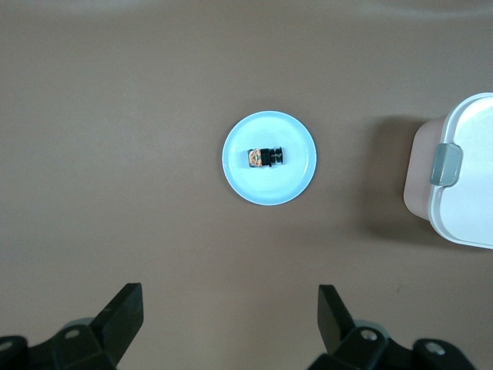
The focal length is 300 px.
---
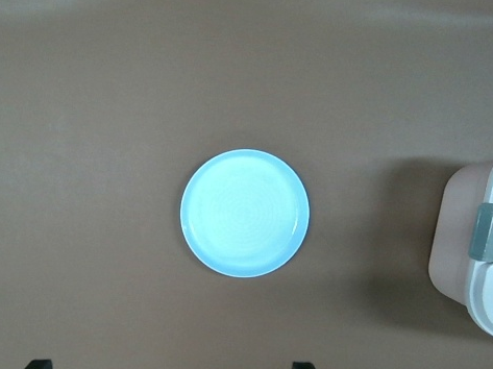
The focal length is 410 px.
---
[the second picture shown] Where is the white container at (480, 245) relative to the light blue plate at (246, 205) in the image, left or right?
right
